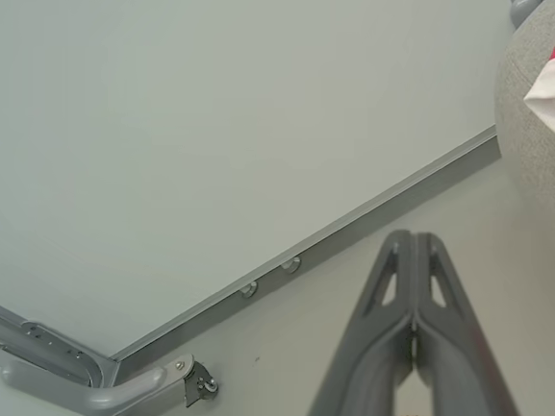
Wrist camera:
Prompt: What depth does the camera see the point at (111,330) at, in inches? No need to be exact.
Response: 38

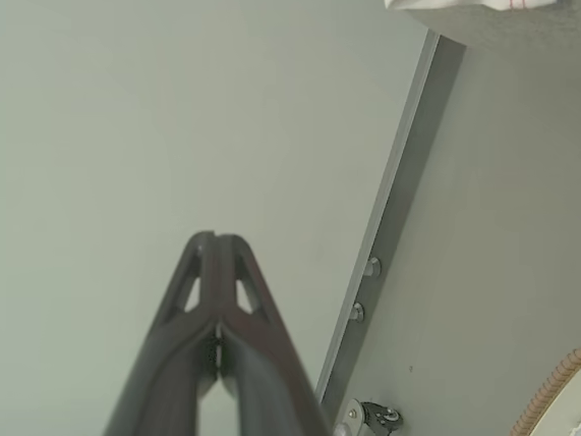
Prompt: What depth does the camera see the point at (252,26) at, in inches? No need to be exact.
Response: 25

